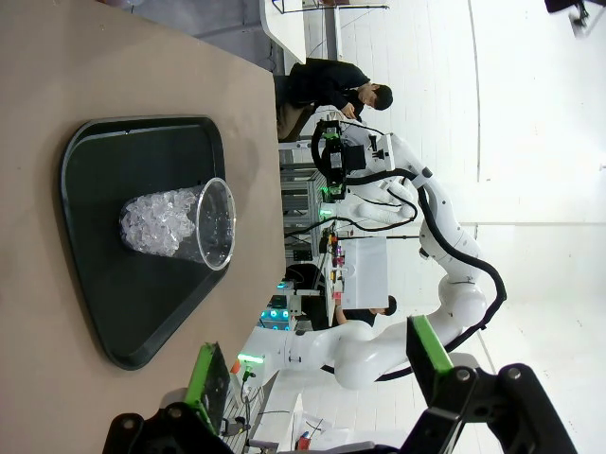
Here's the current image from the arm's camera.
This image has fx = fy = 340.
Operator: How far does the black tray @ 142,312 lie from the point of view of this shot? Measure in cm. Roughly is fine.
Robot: 37 centimeters
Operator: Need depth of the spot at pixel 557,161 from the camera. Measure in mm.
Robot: 3432 millimeters
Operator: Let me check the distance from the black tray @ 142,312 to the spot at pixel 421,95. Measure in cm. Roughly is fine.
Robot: 396 centimeters
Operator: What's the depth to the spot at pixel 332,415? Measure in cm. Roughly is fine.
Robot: 288 centimeters
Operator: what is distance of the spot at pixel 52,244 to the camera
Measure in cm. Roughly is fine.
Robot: 24 centimeters
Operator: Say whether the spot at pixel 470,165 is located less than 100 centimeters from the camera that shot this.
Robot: No
